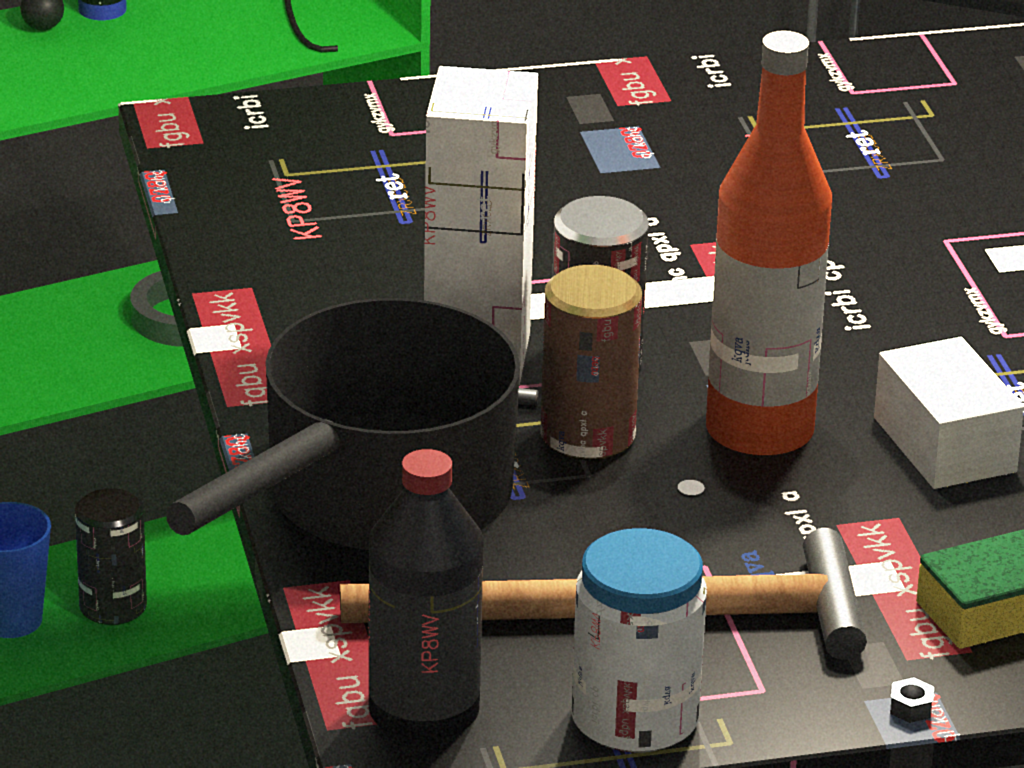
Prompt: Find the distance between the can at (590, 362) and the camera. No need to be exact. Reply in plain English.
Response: That's 9 ft.

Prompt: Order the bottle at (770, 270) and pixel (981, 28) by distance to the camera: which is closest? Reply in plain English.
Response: The bottle at (770, 270) is nearer.

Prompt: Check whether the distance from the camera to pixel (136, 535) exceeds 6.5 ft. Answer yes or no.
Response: yes

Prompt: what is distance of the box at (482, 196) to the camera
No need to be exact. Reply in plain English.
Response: That's 9 ft.

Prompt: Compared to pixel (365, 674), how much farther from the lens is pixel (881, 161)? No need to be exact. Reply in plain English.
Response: My estimate is 2 ft.

